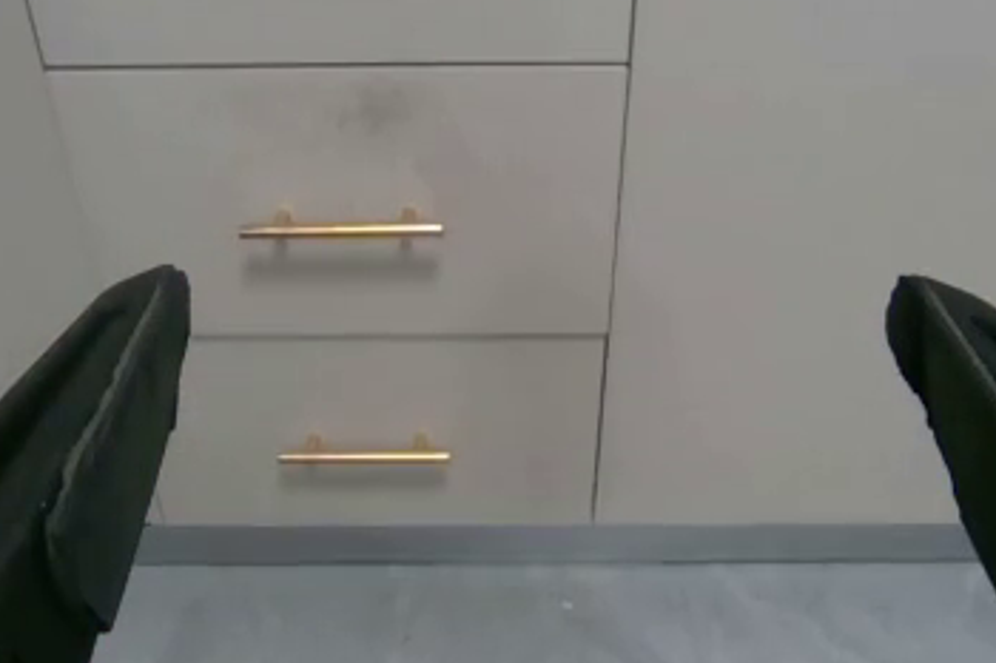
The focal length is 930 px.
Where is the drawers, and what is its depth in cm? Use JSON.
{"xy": [340, 152], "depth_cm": 67.0}
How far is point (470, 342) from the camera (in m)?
0.776
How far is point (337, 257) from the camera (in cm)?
72.4
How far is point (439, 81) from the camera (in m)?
0.638
